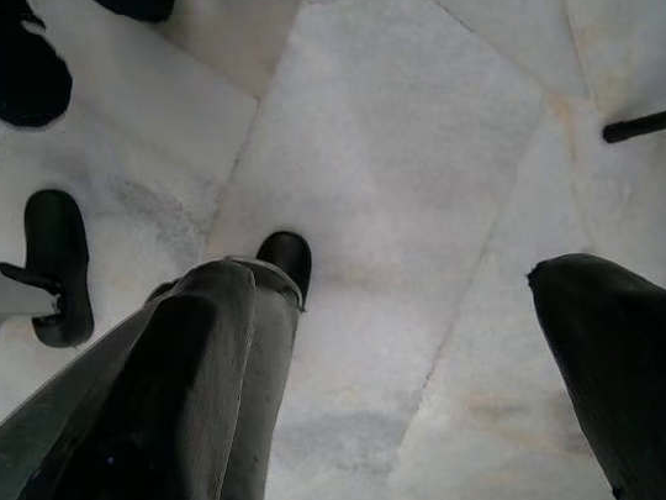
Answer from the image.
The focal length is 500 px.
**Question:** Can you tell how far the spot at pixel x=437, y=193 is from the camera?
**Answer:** 0.579 m

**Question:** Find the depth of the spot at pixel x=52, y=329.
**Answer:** 0.567 m

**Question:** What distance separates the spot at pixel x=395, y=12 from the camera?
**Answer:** 0.545 m

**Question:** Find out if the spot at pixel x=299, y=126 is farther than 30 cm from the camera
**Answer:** yes

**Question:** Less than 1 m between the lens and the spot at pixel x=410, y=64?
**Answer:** yes

